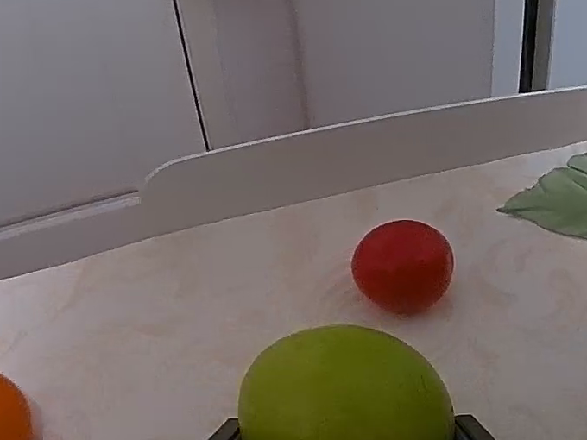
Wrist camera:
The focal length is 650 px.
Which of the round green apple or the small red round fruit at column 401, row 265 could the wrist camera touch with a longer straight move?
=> the small red round fruit
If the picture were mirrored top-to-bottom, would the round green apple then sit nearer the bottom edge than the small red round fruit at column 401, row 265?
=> no
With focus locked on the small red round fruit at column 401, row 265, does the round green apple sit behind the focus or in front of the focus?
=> in front of the focus
